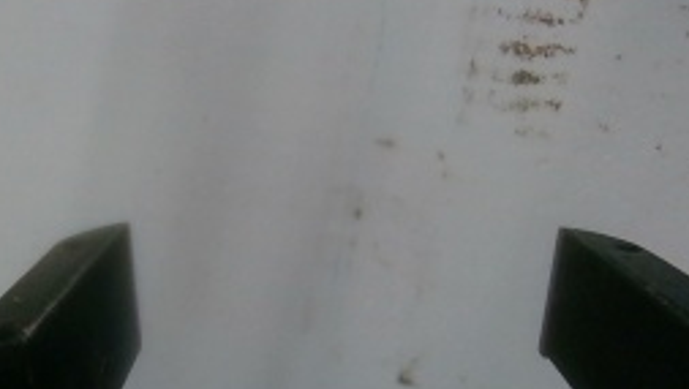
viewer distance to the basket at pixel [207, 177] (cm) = Not in view
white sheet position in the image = [279, 118]
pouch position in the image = No pouch visible
